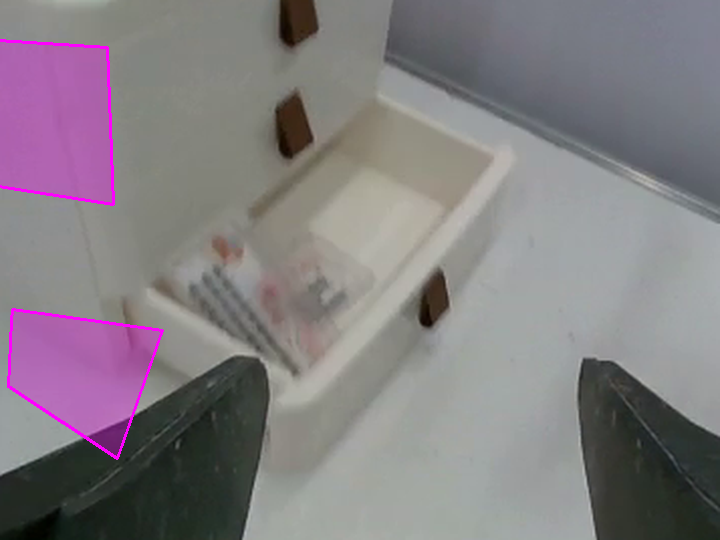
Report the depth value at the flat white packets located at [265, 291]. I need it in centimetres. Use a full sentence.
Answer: The camera depth at the flat white packets located at [265, 291] is 51.5 centimeters.
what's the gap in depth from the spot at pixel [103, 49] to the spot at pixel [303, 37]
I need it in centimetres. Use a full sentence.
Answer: The depth of the spot at pixel [303, 37] exceeds that of the spot at pixel [103, 49] by 10.9 centimeters.
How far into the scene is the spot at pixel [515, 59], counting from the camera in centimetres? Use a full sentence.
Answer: Looking through the camera, the spot at pixel [515, 59] is about 75.1 centimeters away.
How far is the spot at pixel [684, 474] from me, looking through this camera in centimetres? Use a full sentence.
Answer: The spot at pixel [684, 474] lies at roughly 8.5 centimeters from the camera.
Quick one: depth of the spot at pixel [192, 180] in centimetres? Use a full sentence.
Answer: The distance from the camera to the spot at pixel [192, 180] is 44.2 centimeters.
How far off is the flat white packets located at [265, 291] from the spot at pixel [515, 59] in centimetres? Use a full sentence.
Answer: Measured in 3D, the distance from the spot at pixel [515, 59] to the flat white packets located at [265, 291] is 38.1 centimeters.
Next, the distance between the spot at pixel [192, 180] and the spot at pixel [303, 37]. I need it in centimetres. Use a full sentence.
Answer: From the spot at pixel [192, 180] to the spot at pixel [303, 37] it is 10.0 centimeters.
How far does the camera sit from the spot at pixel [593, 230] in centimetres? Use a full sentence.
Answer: As far as I can tell, the spot at pixel [593, 230] is 62.1 centimeters from the camera.
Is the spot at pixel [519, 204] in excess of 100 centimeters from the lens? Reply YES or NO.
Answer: NO
